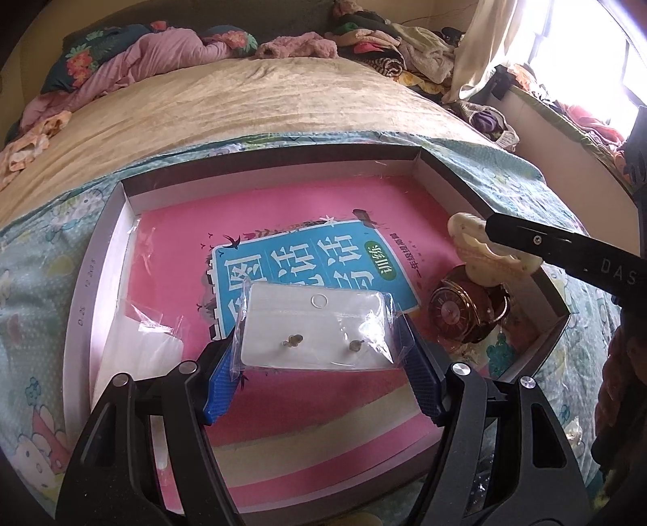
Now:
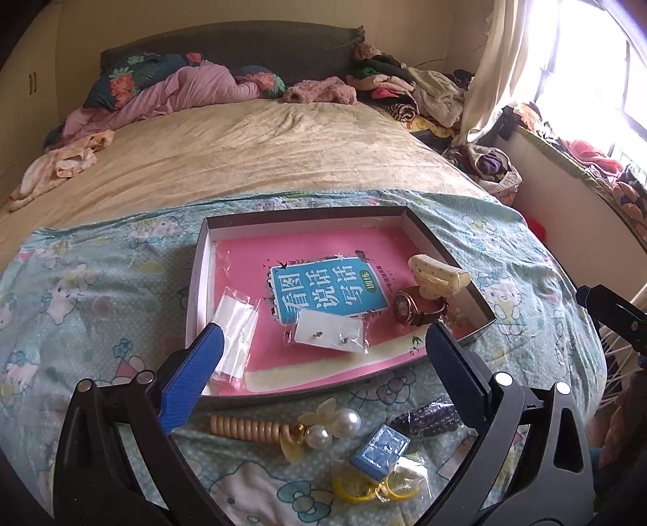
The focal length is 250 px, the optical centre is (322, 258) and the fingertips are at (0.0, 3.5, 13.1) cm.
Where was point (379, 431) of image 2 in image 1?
out of view
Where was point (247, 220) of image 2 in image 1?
[181, 174]
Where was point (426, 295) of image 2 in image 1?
[478, 280]
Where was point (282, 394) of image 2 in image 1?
out of view
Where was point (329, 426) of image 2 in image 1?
out of view
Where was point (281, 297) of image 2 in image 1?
[228, 302]
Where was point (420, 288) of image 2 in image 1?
[467, 268]
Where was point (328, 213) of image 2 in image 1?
[305, 154]
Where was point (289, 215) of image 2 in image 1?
[245, 161]
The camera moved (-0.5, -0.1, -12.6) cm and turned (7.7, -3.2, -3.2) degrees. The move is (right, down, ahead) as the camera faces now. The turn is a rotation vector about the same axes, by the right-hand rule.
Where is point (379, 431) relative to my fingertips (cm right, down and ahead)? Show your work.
Same point in image 1: out of view, so can't triangulate
Estimated depth ≈ 15.6 cm
Right of the camera ≈ 4.4 cm
Down from the camera ≈ 13.5 cm
Offset = (right, down, depth) - fingertips = (4.4, 13.5, 15.6) - (0.0, 3.5, 13.1) = (4.4, 10.0, 2.5) cm
Between the fingers? no
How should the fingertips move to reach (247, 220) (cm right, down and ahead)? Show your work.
Same point in image 1: (181, 174)
Lens distortion: too large to triangulate
Estimated depth ≈ 31.3 cm
Right of the camera ≈ -9.8 cm
Down from the camera ≈ -4.9 cm
Offset = (right, down, depth) - fingertips = (-9.8, -4.9, 31.3) - (0.0, 3.5, 13.1) = (-9.8, -8.4, 18.2) cm
Between the fingers? no
